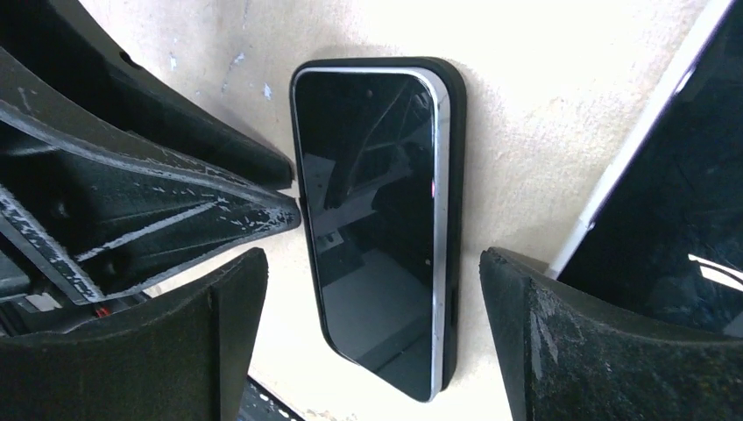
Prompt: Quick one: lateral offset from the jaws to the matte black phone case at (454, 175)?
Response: Right: 2.9 centimetres

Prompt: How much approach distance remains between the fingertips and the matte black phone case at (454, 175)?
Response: 1.4 centimetres

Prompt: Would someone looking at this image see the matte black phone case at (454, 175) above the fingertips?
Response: Yes

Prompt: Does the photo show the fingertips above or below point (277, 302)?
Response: Above

